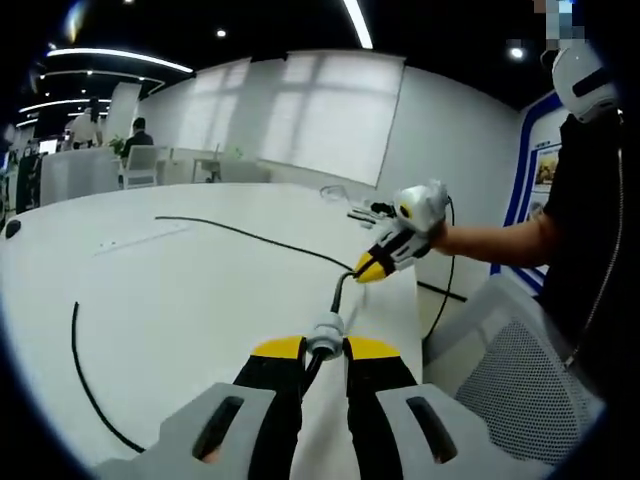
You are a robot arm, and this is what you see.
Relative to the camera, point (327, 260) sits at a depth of 0.515 m.
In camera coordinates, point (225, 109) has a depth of 2.646 m.
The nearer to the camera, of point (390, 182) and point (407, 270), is point (407, 270).
